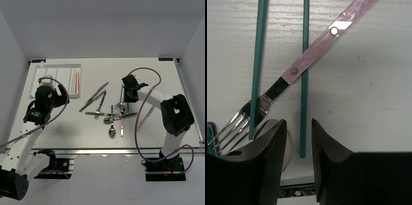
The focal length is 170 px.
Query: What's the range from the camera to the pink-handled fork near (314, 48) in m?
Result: Roughly 0.149 m.
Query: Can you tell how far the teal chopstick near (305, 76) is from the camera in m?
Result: Roughly 0.159 m.
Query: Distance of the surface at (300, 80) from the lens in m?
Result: Roughly 0.163 m.
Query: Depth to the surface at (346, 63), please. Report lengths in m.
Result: Roughly 0.158 m.
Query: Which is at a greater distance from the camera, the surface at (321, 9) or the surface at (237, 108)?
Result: The surface at (237, 108).
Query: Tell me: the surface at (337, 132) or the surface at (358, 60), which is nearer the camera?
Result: The surface at (358, 60).
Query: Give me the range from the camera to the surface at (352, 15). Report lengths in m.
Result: Roughly 0.144 m.
